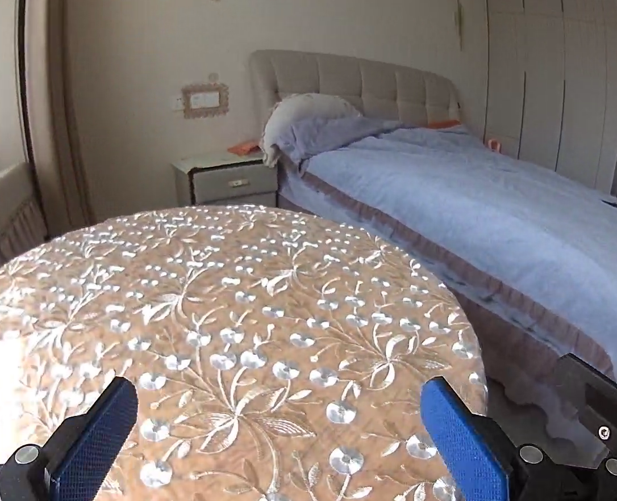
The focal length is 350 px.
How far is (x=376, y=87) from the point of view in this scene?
89.75 inches

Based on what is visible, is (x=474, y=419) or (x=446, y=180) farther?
(x=446, y=180)

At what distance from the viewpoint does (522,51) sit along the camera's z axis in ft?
8.385

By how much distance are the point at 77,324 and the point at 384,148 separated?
1643mm

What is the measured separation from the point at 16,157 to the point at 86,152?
1.702 feet

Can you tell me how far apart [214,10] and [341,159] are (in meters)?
1.195

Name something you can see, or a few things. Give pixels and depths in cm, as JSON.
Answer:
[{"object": "embroidered tablecloth", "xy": [218, 339], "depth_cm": 34.0}]

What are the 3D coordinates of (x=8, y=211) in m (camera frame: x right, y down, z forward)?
(-0.945, -0.157, 0.814)

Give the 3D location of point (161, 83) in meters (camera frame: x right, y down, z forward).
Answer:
(-0.774, -0.945, 1.651)

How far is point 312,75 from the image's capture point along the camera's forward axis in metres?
2.010

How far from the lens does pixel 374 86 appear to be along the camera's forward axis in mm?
2264

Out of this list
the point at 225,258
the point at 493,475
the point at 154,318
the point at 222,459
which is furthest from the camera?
the point at 225,258

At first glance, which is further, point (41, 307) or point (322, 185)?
point (322, 185)

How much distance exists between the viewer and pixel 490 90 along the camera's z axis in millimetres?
3041

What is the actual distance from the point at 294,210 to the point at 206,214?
3.626 feet

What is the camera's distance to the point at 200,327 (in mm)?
355

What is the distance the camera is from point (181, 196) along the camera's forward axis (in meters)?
1.823

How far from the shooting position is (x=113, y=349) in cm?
31.2
